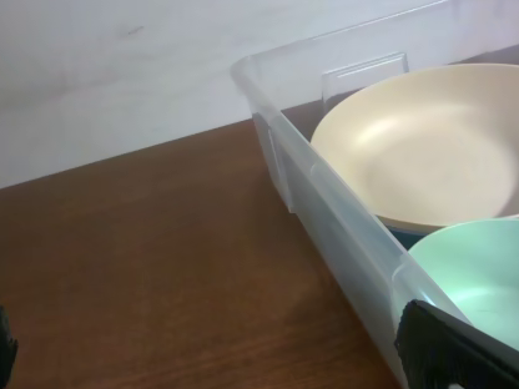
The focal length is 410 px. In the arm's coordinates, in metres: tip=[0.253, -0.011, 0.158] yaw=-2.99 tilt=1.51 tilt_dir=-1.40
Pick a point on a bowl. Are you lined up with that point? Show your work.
Bowl: at (517, 269)
Where the gripper would land, going straight down: below the image
Gap right in the image: about 0.148 m
Gap up in the image: about 0.107 m
Image right, in the arm's axes = (cos(yaw), sin(yaw)) = (cos(-2.99), sin(-2.99)) = (-0.989, -0.151)
Image up, in the arm's axes = (-sin(yaw), cos(yaw)) = (0.151, -0.989)
Move = gap right * image right + gap up * image up = 0.148 * (-0.989, -0.151) + 0.107 * (0.151, -0.989) = (-0.130, -0.128) m
Target = tip + move = (0.253, -0.011) + (-0.130, -0.128) = (0.123, -0.139) m
Length of the move = sqrt((-0.130)^2 + (-0.128)^2) = 0.182 m
Lined up (within 0.02 m)? 0.182 >= 0.02, so no
